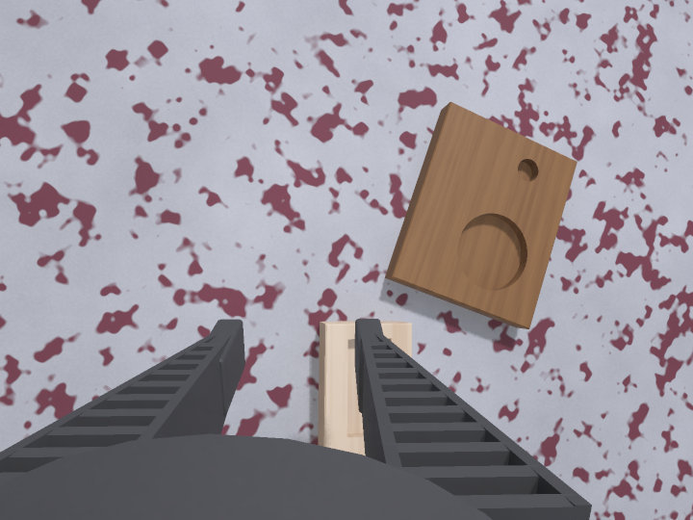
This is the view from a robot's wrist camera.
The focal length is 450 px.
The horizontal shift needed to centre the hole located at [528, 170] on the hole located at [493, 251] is 3.8 centimeters.
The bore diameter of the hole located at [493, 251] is 3.1 centimeters.
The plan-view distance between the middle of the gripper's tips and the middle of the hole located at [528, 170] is 11.8 centimeters.
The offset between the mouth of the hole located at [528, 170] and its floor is 0.4 centimeters.
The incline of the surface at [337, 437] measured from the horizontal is 0 degrees.
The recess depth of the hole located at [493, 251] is 0.4 centimeters.
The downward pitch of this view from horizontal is 77 degrees.
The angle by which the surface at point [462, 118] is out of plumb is 90 degrees.
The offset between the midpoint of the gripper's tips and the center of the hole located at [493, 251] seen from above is 8.7 centimeters.
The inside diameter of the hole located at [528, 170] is 1.0 centimeters.
